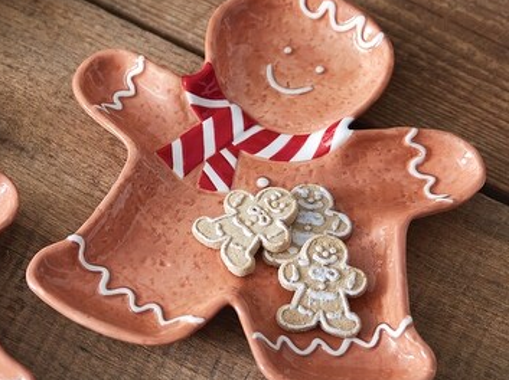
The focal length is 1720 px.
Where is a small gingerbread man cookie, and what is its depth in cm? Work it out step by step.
Pixel: (248, 226)
Edges: (209, 246), (294, 200)
Apparent span = sqrt((294 - 209)^2 + (246 - 200)^2) = 97 px
Real span ≈ 5.0 cm
Distance = focal length * real span / apparent span = 1720 * 5.0 / 97 = 88.7 cm
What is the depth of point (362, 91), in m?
0.95
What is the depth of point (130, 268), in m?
0.89
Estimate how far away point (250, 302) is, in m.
0.88
